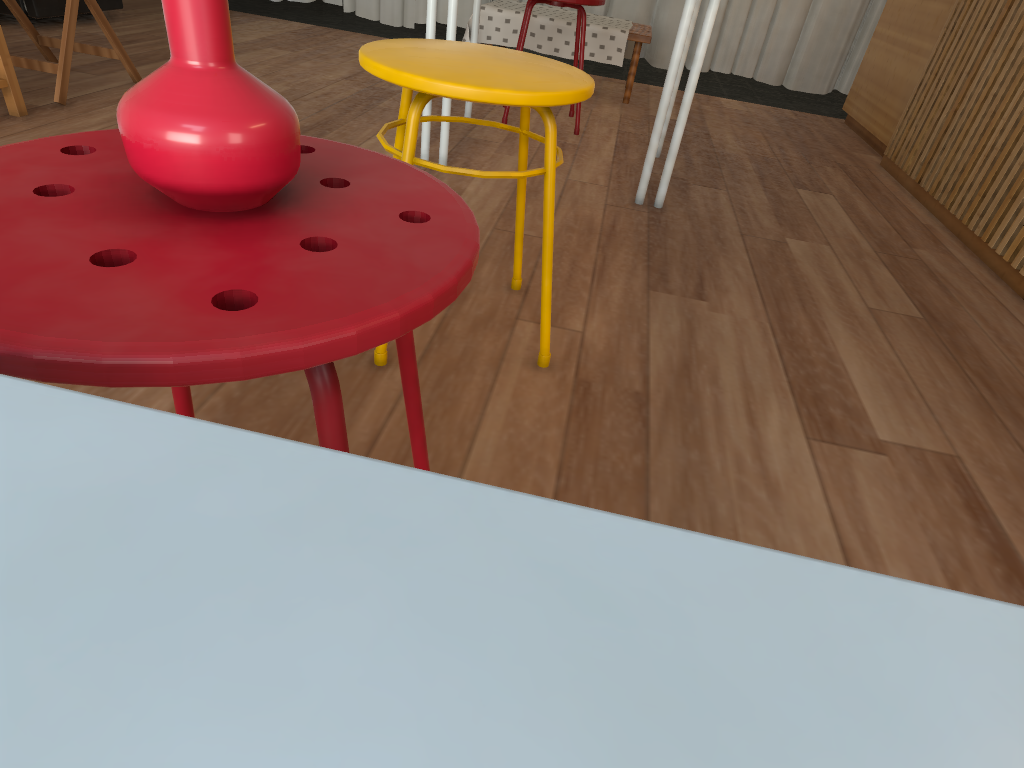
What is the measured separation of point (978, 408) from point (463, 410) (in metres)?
0.984

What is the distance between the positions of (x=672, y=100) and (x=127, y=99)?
2173 mm

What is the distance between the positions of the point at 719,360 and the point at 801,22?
298.6 centimetres

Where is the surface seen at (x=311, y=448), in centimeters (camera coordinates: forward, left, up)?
(20.8, 6.7, -2.2)

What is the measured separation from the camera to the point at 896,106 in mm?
2718

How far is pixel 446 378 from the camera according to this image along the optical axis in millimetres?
1040

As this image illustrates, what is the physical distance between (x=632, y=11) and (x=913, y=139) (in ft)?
5.506

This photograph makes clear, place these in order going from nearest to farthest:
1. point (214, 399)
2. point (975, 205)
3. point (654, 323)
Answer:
point (214, 399) → point (654, 323) → point (975, 205)

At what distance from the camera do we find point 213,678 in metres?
0.144

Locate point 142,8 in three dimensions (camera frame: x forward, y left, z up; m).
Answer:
(3.377, 2.001, 2.033)

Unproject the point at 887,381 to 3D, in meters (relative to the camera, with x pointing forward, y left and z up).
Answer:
(1.221, -0.735, 0.005)

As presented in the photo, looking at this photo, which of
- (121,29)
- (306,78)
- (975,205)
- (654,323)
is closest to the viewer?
(654,323)

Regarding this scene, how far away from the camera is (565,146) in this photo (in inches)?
89.53

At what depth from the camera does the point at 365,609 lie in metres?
0.163

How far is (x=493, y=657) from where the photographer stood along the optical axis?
0.157 m

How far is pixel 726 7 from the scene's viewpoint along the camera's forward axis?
327.4 cm

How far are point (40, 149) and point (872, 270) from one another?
5.944 ft

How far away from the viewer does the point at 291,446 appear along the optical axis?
208 millimetres

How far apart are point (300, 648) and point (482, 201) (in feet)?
5.464

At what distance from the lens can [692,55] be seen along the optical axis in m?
3.411

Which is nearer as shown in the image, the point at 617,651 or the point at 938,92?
the point at 617,651

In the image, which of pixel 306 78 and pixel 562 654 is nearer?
pixel 562 654

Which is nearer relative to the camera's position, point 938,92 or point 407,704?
point 407,704
